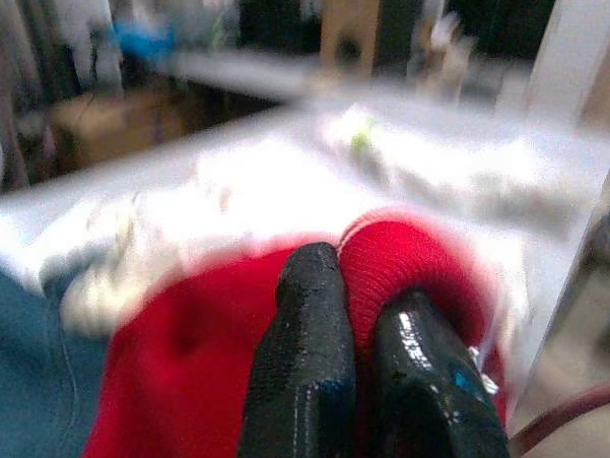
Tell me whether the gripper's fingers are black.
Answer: Yes, they are black.
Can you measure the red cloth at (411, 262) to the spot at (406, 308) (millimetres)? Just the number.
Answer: 8
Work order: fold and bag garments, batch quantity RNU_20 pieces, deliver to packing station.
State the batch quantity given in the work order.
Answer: The batch quantity is RNU_20 pieces.
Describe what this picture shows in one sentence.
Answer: A blurry view shows a black gripper pinching a piece of red fabric over a pale table, with white crumpled material and some blue fabric nearby.
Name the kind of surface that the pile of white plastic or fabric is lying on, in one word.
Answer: Table
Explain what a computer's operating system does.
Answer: An operating system manages the computer's hardware and lets other programs run on it.
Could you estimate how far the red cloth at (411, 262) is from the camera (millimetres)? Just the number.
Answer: 69
